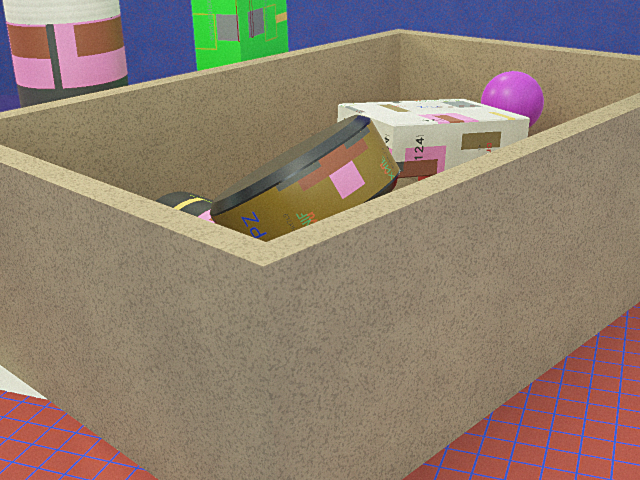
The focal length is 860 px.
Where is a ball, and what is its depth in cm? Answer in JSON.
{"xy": [515, 95], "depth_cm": 54.0}
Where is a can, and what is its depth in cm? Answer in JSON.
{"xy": [310, 182], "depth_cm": 35.0}
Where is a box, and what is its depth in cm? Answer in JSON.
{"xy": [439, 131], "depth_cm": 44.8}
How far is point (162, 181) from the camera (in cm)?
53.6
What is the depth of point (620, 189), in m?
0.44
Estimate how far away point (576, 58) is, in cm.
56.8
